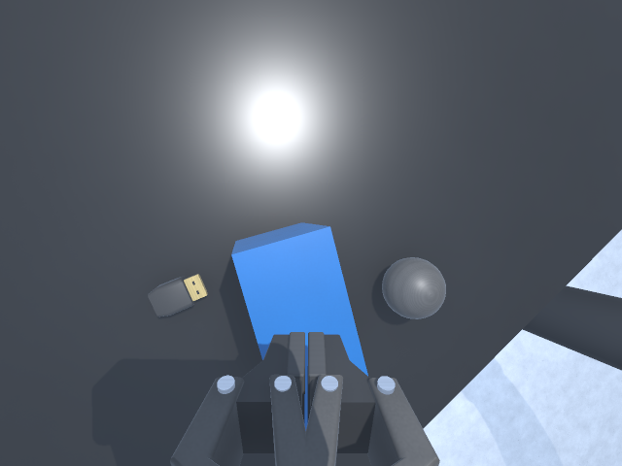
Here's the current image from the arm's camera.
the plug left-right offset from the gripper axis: left 8 cm
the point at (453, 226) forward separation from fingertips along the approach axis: 13 cm
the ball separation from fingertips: 10 cm
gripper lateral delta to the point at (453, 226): right 11 cm
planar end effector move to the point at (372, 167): right 4 cm; up 4 cm
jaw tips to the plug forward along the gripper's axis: 7 cm
